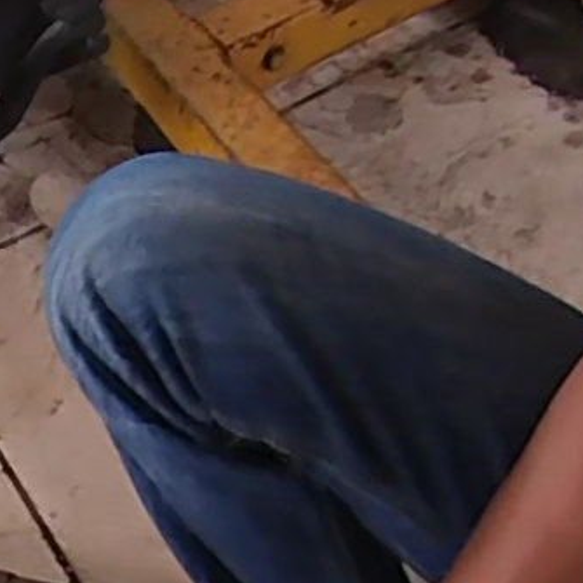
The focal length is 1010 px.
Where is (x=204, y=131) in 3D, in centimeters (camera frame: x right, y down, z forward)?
(-7.7, -14.3, 89.4)

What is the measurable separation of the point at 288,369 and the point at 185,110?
0.525 metres

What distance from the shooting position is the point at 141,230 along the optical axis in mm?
425

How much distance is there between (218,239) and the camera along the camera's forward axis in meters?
0.425

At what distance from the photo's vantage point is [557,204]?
106.5 cm

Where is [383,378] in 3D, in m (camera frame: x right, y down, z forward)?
(0.038, 0.036, 0.446)

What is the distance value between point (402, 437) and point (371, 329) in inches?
1.90

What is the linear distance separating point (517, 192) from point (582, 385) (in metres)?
0.665

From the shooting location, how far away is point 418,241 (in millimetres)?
470

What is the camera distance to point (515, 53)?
1.202 m

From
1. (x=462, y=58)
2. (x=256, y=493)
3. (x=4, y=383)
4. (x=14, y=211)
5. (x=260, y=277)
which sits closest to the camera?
(x=260, y=277)

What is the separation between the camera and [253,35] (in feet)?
3.200

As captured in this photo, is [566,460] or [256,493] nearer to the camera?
[566,460]

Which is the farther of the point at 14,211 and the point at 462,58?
the point at 462,58

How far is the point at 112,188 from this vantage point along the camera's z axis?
43.6 centimetres

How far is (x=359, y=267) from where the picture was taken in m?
0.445

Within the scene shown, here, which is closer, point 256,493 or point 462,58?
point 256,493

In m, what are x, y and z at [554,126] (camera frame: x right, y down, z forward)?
(0.282, -0.182, 1.134)

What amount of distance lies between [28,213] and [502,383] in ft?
2.302

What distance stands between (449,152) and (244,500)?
2.294 ft

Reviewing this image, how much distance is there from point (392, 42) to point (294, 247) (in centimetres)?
83.8

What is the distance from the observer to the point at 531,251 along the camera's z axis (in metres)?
1.028

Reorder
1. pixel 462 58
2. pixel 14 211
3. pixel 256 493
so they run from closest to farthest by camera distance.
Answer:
1. pixel 256 493
2. pixel 14 211
3. pixel 462 58
